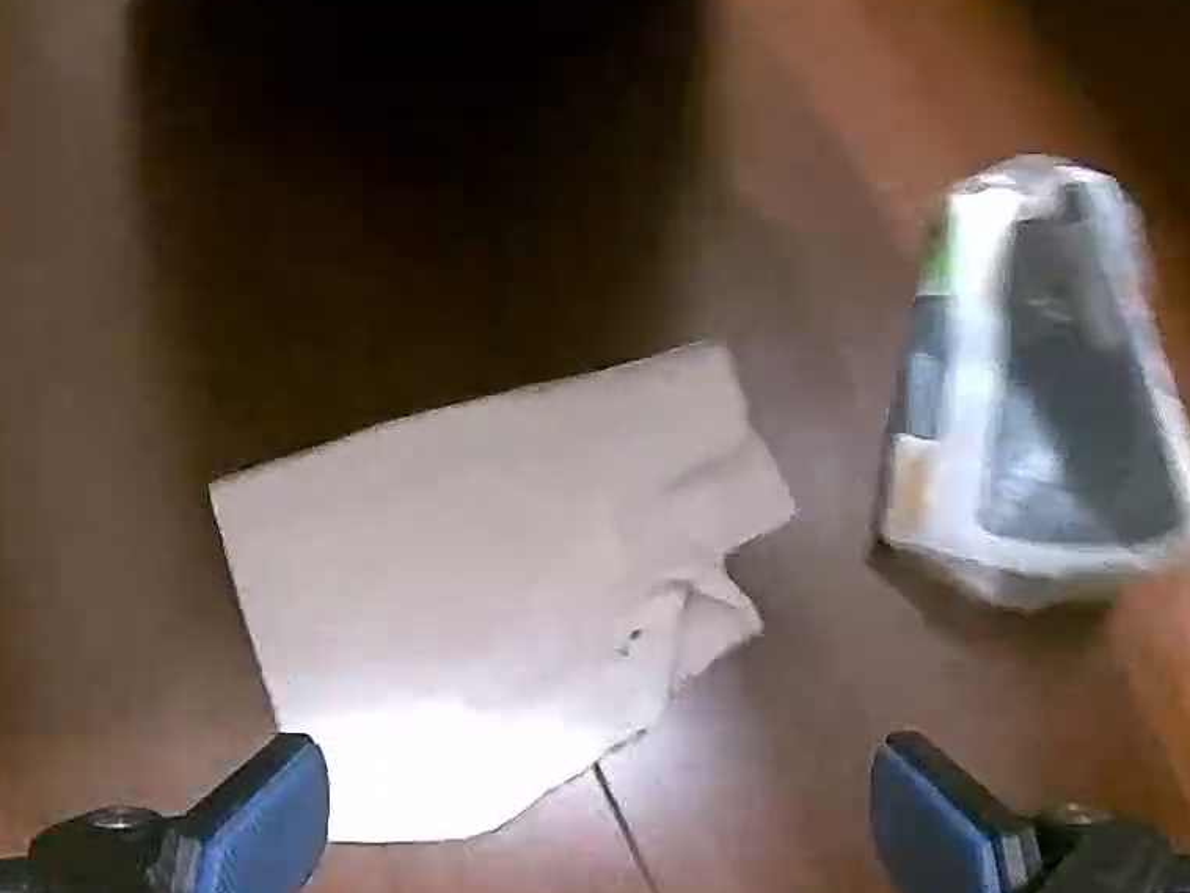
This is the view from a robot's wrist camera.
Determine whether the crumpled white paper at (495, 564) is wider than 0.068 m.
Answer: Yes.
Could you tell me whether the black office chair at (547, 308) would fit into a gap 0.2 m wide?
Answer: Black office chair not found.
